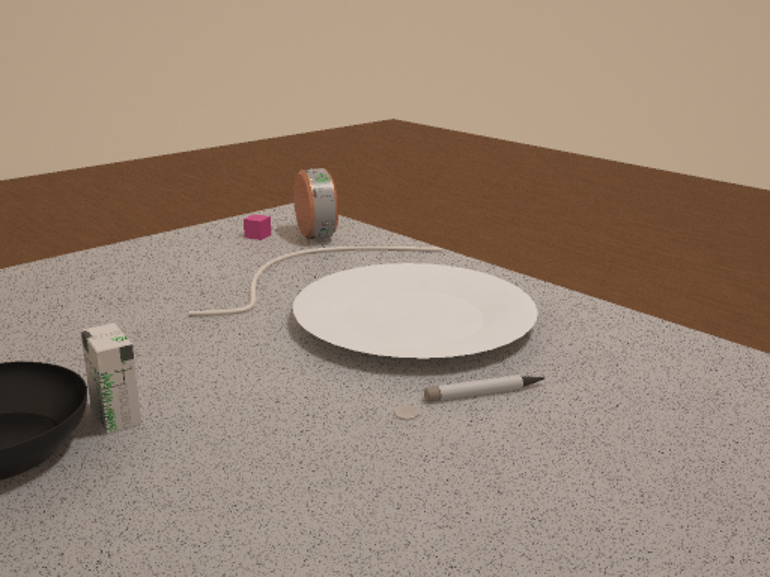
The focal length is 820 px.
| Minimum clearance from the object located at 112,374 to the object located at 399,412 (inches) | 7 |
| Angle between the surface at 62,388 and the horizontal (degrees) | 62 |
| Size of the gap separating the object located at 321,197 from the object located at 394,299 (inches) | 5 |
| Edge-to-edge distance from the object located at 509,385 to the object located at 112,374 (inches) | 8 |
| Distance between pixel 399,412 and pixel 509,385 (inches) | 4 |
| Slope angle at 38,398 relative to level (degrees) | 49 |
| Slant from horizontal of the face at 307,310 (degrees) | 12 |
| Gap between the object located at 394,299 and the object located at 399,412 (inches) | 2 |
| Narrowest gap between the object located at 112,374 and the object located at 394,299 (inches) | 7 |
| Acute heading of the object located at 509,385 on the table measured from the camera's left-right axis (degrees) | 17 |
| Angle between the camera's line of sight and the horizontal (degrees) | 22 |
